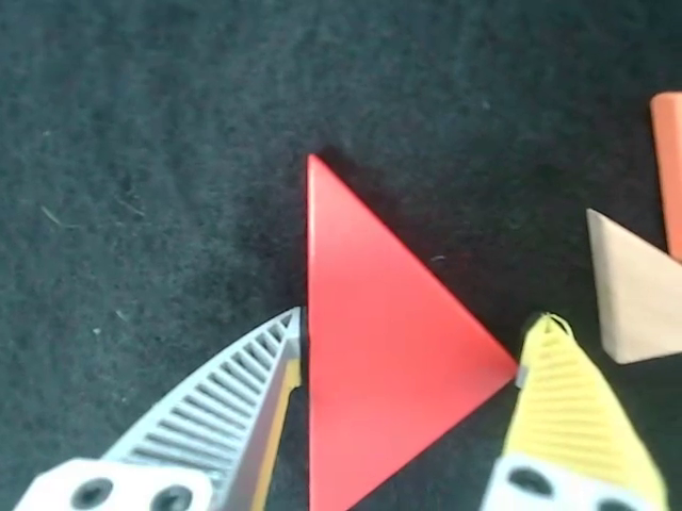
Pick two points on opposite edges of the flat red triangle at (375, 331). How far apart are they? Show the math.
Actual span ≈ 4.0 cm
Edges: (307, 332), (486, 330)
Span in the image = √((486 - 307)² + (332 - 330)²) = 179 px
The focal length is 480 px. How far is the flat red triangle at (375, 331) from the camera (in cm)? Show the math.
Depth = focal length · actual span / span in the image = 480 · 4.0 / 179 = 10.7 cm
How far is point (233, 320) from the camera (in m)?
0.11
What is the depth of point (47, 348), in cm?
11.8
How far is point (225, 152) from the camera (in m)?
0.10
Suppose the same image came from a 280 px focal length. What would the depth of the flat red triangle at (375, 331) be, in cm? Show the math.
Depth = focal length · actual span / span in the image = 280 · 4.0 / 179 = 6.3 cm
